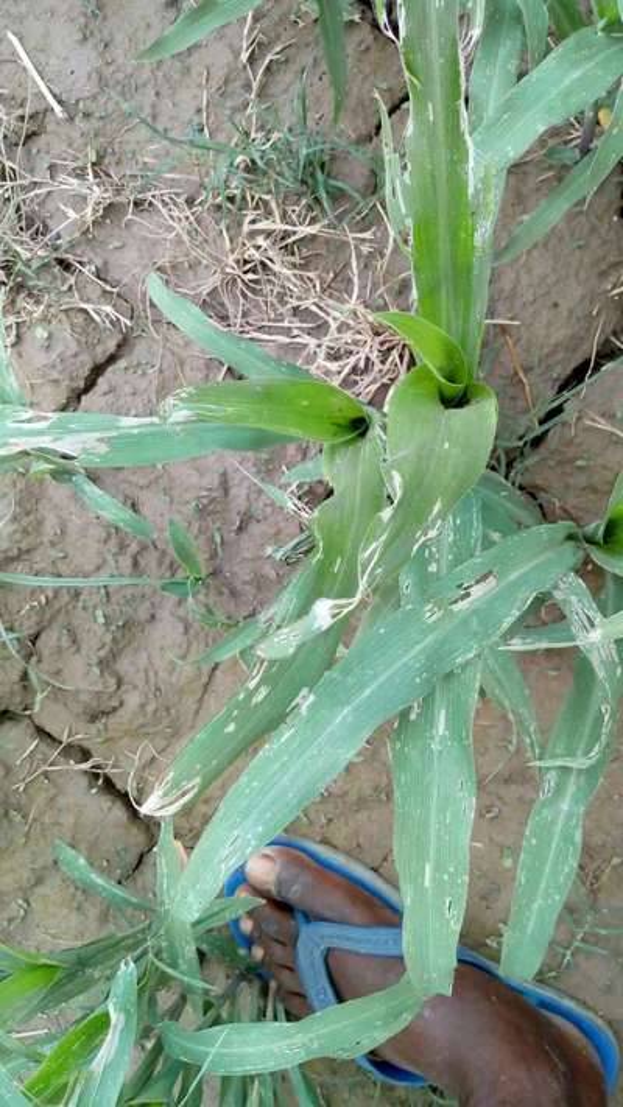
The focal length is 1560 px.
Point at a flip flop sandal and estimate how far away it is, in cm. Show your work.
Position in the image: (393, 947)
Endpoints: (228, 882), (617, 1059)
Size in pixels = sqrt((617 - 228)^2 + (1059 - 882)^2) = 427 px
Real size ≈ 24.0 cm
Depth = focal length * real size / size in pixels = 1560 * 24.0 / 427 = 87.7 cm
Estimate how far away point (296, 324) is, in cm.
82.2
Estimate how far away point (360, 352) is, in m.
0.810
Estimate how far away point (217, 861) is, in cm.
59.6
